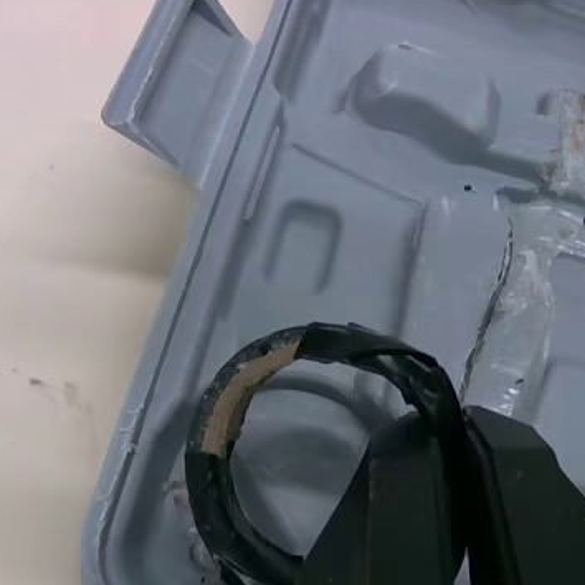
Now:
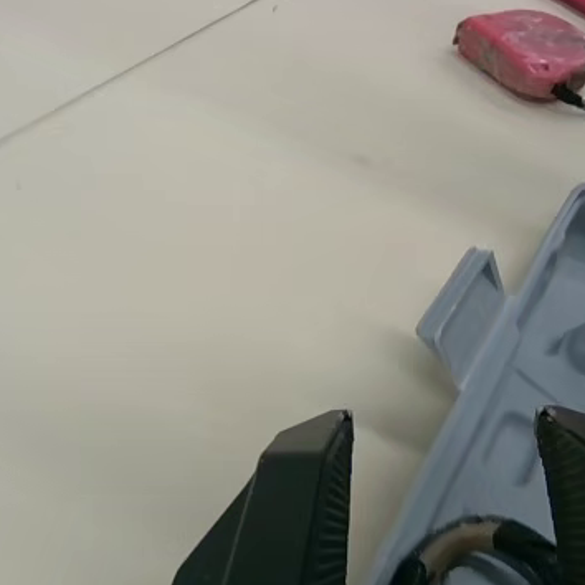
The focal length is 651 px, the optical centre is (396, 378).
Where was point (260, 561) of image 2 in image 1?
on the gripper
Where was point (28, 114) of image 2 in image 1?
out of view
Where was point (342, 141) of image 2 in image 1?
out of view
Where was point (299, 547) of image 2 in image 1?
on the gripper
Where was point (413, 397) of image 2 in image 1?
[165, 213]
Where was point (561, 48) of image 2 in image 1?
out of view
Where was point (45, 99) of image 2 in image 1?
out of view
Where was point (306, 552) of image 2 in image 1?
on the gripper
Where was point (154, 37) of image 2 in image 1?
out of view
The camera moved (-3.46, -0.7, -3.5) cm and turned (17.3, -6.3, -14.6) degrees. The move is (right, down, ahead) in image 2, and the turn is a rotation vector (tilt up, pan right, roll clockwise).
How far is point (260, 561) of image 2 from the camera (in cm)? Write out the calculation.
In image 1: it moves with the camera, so can't triangulate
Depth ≈ 6.4 cm
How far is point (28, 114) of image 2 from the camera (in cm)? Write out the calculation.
In image 1: out of view, so can't triangulate
Depth ≈ 24.8 cm
